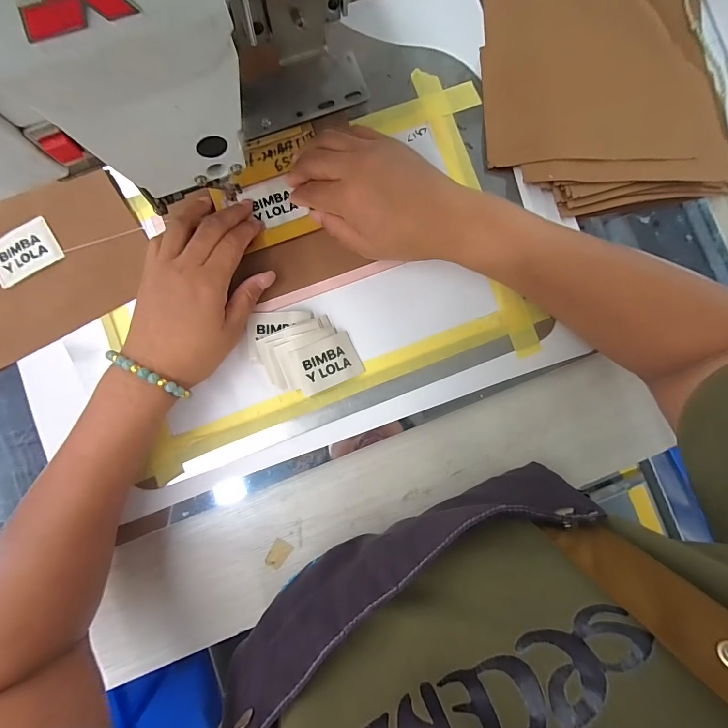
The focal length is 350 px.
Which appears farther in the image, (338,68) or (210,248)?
(338,68)

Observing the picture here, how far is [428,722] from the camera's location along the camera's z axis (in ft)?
0.51

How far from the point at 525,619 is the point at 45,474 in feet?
1.01

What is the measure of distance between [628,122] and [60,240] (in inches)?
20.80

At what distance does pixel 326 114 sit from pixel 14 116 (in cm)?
22.7

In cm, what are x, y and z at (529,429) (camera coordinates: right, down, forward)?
(15.7, 6.2, 33.2)

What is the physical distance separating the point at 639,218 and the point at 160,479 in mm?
491

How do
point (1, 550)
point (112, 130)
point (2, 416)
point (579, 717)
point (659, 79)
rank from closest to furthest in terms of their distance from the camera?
point (579, 717) → point (112, 130) → point (1, 550) → point (2, 416) → point (659, 79)

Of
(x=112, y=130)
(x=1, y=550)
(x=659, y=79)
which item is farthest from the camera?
(x=659, y=79)

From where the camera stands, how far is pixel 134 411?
243mm

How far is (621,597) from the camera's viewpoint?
0.553ft

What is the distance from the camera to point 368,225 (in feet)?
0.85

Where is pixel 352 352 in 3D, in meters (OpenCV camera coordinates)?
(-0.010, -0.010, 0.309)

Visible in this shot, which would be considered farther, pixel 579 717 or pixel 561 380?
pixel 561 380

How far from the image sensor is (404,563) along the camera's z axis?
0.20 metres

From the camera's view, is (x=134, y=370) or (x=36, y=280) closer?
(x=134, y=370)

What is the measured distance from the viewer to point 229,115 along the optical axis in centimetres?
19.2

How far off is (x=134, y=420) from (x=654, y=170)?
0.48 meters

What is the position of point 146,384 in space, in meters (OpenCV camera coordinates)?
(-0.154, 0.015, 0.247)

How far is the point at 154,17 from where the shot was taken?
5.08 inches

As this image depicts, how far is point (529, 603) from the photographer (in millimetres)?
183

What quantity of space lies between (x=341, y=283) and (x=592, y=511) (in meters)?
0.24

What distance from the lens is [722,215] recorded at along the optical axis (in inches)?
13.51
